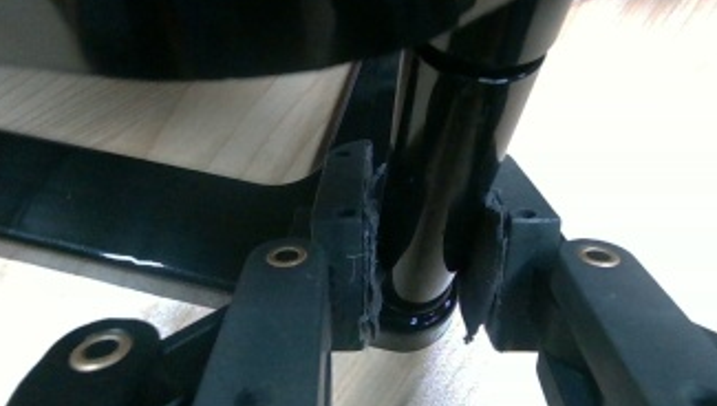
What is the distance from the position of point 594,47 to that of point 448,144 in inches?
5.29

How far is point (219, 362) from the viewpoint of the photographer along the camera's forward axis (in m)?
0.054

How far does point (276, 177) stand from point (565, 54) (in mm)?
113

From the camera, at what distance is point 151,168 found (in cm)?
11.8

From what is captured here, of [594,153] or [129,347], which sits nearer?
[129,347]

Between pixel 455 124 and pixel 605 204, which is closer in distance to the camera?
pixel 455 124

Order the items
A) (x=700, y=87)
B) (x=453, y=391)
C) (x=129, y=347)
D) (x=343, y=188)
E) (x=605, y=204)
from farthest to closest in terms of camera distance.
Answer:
(x=700, y=87)
(x=605, y=204)
(x=453, y=391)
(x=343, y=188)
(x=129, y=347)

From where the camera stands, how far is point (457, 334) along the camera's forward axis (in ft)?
0.354

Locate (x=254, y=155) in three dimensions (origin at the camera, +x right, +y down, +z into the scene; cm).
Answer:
(-3.0, -1.4, 13.9)

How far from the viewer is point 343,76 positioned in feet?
0.514

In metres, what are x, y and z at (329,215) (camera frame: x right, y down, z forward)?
(-0.004, 0.002, 0.077)

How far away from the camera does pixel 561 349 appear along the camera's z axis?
0.071 meters

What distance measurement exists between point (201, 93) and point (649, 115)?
0.476 feet

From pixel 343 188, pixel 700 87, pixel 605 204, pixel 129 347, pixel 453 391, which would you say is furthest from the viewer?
pixel 700 87

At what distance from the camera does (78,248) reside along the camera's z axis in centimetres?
10.8

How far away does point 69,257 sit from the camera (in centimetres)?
11.2

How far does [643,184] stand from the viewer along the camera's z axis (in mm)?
137

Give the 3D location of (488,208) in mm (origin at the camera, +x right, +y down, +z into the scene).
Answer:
(22, 1, 80)

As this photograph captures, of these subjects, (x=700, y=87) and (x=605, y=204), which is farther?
(x=700, y=87)

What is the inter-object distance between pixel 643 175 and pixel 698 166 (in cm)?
2.0

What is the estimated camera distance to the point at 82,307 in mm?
112

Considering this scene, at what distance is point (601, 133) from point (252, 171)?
108 millimetres
